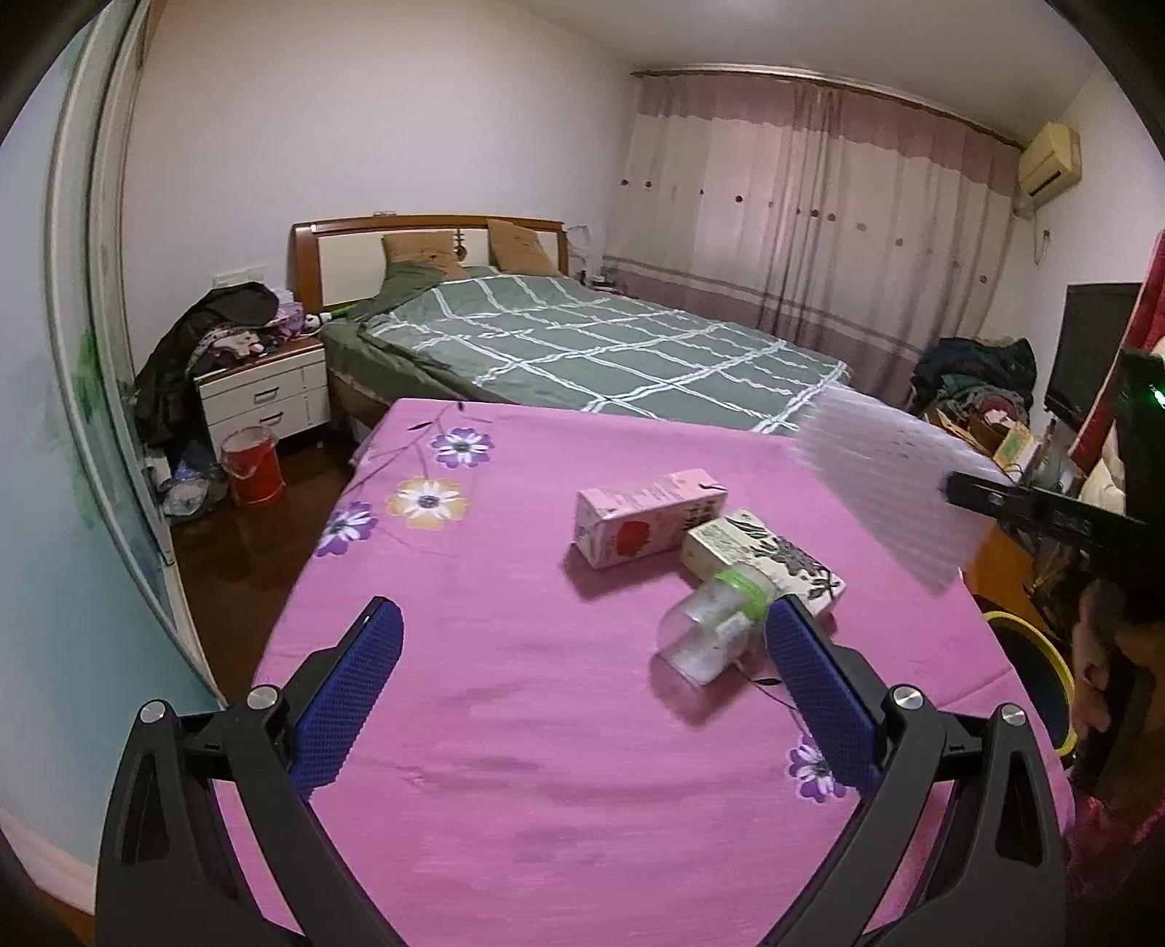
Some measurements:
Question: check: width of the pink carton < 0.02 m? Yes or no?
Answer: no

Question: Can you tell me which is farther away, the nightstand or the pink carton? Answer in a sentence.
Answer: It would be the nightstand.

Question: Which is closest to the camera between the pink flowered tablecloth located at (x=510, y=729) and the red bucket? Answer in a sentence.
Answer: The pink flowered tablecloth is nearer.

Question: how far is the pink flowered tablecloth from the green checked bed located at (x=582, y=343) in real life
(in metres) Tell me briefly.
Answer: Straight line: 1.48 m.

